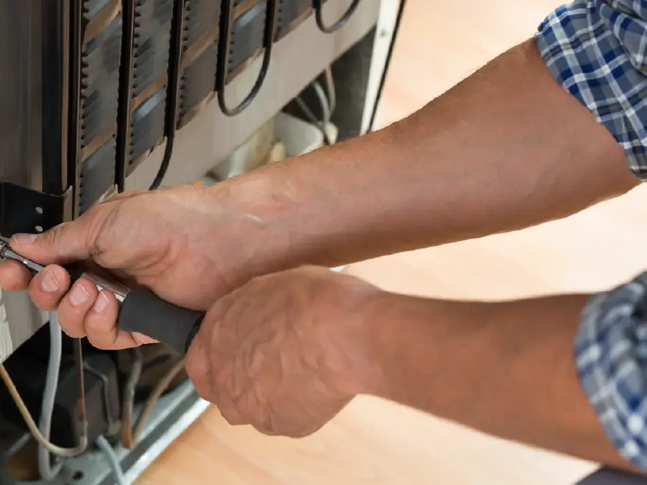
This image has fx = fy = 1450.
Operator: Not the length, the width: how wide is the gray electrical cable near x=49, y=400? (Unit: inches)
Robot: Roughly 0.3 inches.
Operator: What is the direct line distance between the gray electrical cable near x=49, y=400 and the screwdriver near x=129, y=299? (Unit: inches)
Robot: Roughly 9.1 inches in a straight line.
